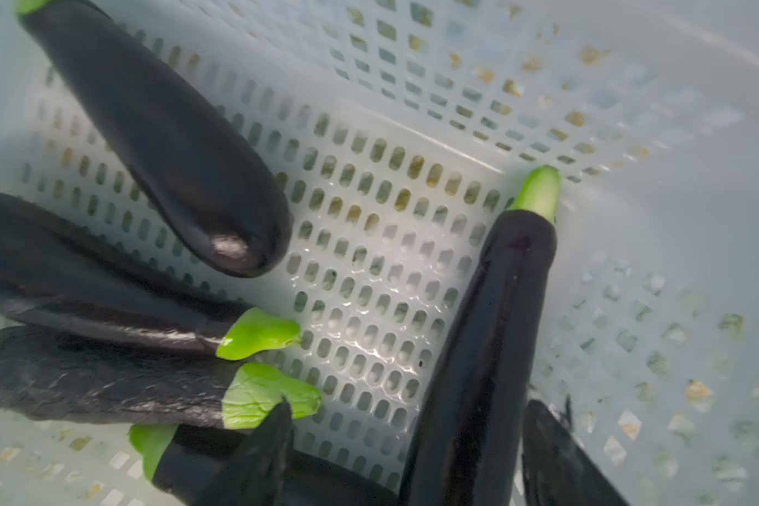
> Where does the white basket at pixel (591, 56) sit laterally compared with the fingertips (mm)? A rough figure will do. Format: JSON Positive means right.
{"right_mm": 47}
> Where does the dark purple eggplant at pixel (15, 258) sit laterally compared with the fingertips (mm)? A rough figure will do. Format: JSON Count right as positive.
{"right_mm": -156}
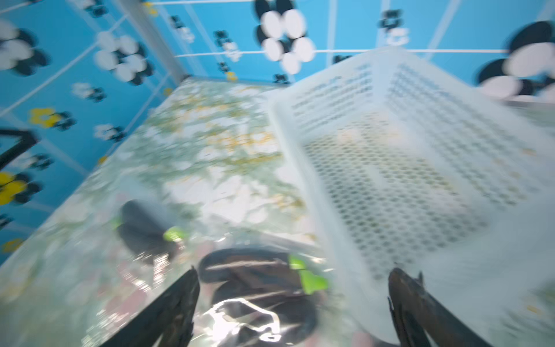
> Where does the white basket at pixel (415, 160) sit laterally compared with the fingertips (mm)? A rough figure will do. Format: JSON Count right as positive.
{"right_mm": 220}
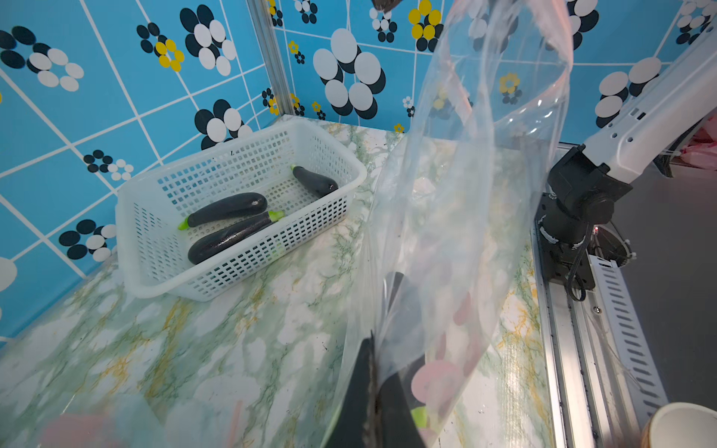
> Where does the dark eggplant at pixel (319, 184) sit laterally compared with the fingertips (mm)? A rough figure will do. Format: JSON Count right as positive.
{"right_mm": -100}
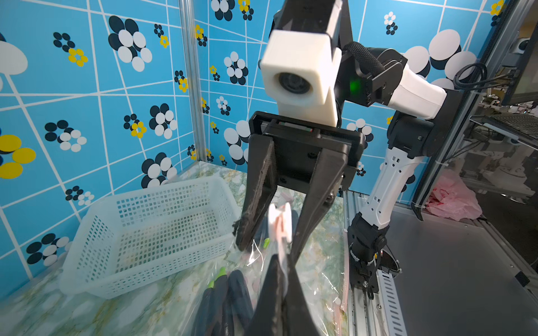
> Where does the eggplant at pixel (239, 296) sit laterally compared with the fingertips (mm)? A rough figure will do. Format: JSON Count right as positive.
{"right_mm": -86}
